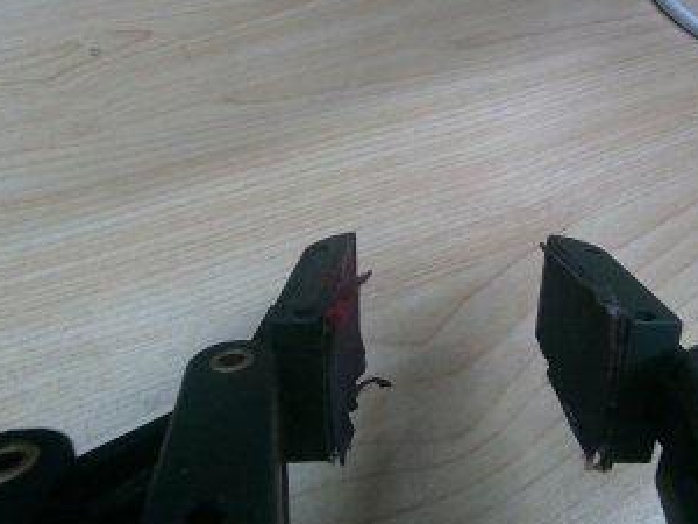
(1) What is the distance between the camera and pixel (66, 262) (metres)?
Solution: 0.15m
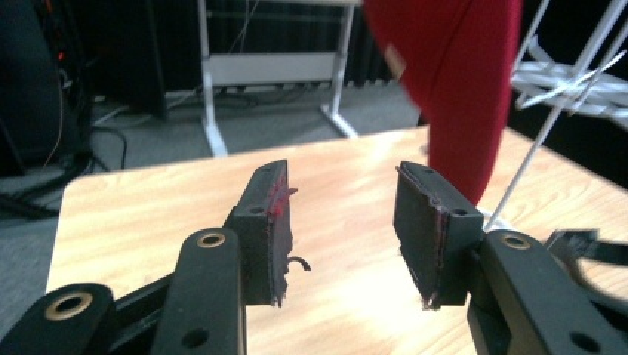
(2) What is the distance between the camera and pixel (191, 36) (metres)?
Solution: 1.81m
